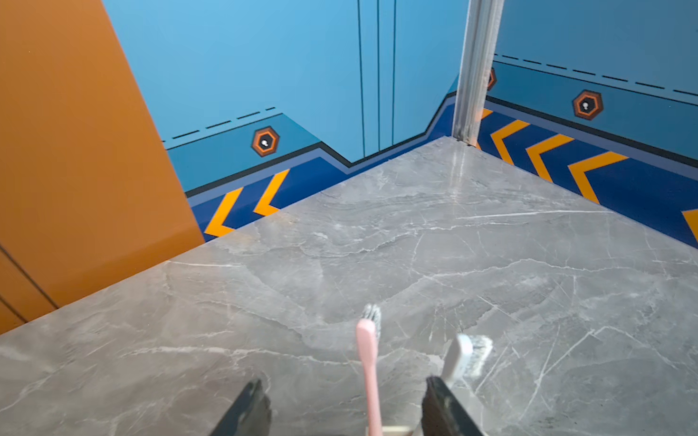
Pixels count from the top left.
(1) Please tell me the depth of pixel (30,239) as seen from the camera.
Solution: 38.1 centimeters
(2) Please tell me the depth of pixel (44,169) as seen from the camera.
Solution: 35.8 centimeters
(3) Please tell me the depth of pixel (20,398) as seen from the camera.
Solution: 33.1 centimeters
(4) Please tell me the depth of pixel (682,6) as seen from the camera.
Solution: 40.7 centimeters
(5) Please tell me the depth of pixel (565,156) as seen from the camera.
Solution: 59.4 centimeters
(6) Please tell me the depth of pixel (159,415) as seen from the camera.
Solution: 31.1 centimeters
